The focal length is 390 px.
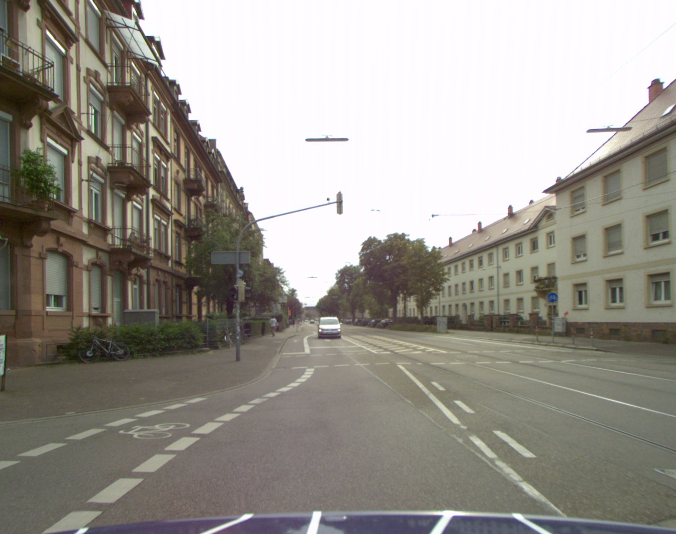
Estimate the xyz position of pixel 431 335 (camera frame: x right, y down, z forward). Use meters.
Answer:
(7.64, 5.78, 32.40)

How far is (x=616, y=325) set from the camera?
22429 mm

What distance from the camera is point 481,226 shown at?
62771 mm

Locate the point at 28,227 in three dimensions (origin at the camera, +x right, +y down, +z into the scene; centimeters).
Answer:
(-913, -114, 1117)

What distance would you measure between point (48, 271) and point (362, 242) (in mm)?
46447

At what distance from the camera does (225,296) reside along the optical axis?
80.7ft

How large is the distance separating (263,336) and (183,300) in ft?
24.3

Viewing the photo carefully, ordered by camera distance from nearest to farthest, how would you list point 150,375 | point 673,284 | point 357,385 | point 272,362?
point 357,385
point 150,375
point 272,362
point 673,284

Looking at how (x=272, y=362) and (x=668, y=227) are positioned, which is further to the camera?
(x=668, y=227)

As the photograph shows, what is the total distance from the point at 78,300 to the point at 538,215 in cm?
4367

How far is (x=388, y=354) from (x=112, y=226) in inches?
534

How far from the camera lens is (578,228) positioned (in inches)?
1027

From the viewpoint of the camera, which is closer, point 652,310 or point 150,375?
point 150,375

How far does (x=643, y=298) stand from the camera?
824 inches

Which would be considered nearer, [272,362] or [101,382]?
[101,382]

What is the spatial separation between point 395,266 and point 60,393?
1720 inches

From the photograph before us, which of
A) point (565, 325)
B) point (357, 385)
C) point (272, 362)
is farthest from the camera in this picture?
point (565, 325)

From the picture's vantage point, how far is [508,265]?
150ft

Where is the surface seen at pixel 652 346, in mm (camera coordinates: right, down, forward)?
(14830, 3856, 18995)

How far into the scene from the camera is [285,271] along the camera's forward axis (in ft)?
91.3

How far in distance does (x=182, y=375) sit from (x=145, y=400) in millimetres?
3407

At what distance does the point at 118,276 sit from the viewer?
18368mm

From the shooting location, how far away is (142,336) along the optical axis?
47.7ft
